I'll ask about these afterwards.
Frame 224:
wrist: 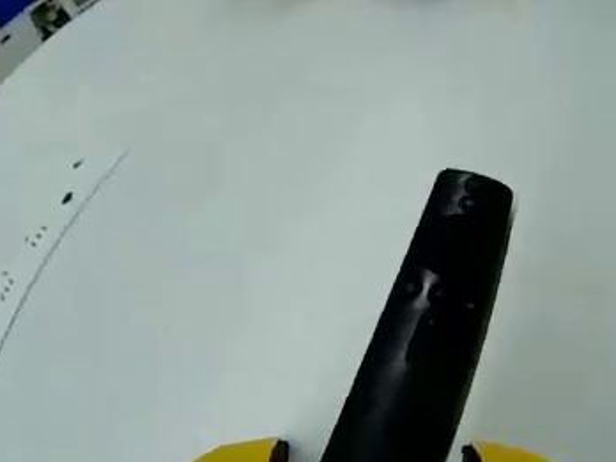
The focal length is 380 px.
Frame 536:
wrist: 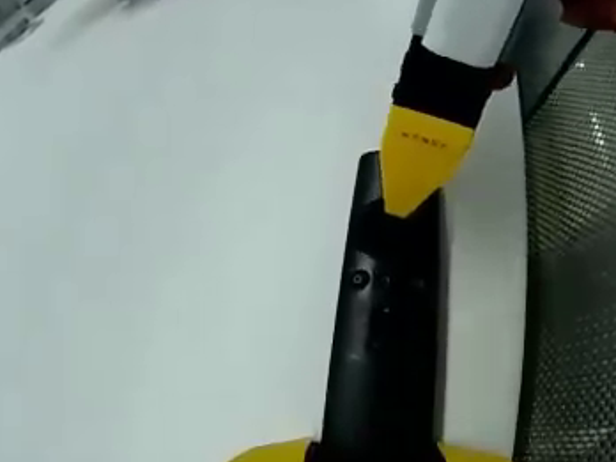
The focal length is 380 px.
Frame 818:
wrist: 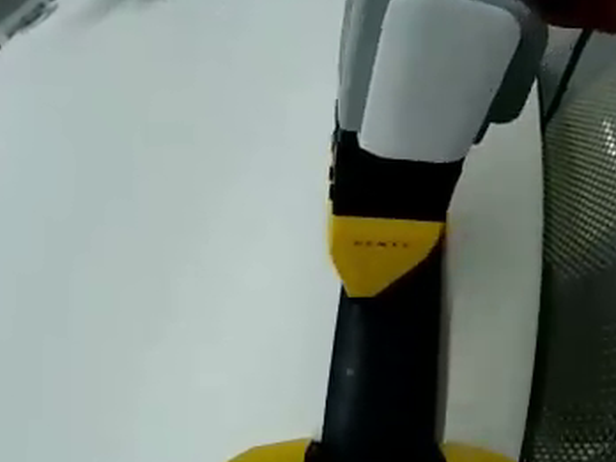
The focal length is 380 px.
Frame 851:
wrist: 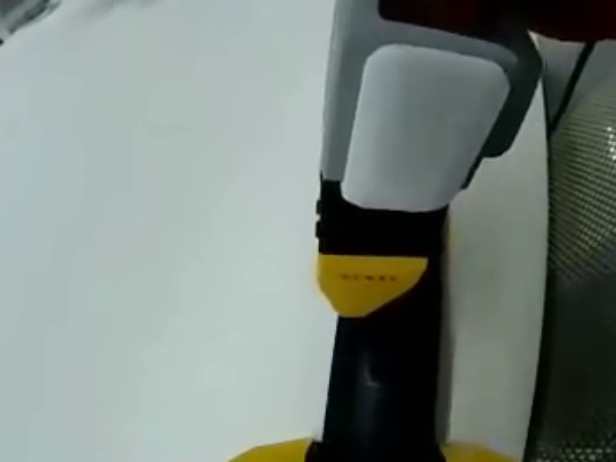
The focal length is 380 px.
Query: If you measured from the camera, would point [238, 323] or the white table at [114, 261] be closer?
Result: point [238, 323]
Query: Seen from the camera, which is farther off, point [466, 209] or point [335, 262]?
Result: point [466, 209]
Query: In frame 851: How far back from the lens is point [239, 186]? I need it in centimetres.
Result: 19.4
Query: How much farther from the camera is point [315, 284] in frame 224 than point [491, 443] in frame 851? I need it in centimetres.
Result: 5.1
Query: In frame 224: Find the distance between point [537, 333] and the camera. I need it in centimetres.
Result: 13.0
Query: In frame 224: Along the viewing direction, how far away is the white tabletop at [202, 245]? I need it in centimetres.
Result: 18.4
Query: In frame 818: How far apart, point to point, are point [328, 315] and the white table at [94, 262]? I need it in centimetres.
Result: 13.8
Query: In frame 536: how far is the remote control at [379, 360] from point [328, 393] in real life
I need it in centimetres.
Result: 2.3
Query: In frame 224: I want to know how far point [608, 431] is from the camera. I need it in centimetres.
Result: 9.9
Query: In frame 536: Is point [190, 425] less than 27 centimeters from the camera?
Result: yes
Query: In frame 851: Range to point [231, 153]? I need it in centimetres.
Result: 20.9
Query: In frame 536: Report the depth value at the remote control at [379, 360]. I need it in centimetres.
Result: 12.6
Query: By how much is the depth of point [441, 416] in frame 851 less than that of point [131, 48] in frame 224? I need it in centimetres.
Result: 23.8
